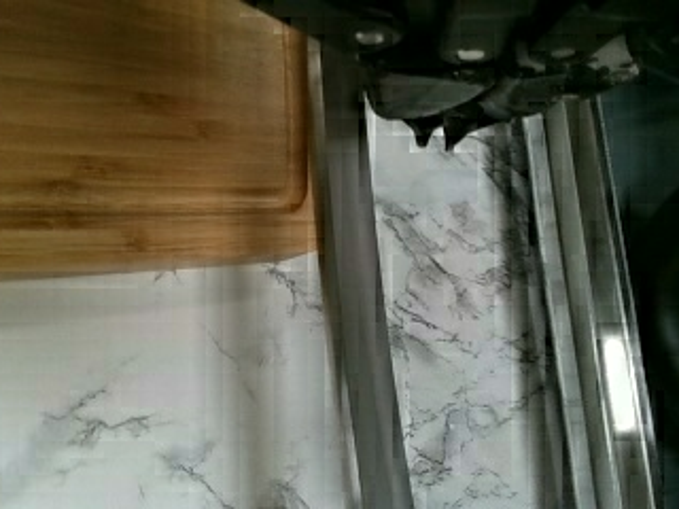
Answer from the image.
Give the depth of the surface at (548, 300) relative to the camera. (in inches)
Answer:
The surface at (548, 300) sits about 12.6 inches away.
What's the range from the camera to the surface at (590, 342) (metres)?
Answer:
That's 0.308 metres.
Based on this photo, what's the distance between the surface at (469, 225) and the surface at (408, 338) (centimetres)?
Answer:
Straight line: 7.3 centimetres.
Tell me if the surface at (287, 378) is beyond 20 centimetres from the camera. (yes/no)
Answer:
Yes.
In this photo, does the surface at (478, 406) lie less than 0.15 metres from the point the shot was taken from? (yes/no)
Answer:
No.
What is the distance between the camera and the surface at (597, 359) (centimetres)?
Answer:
Close to 30.5 centimetres.
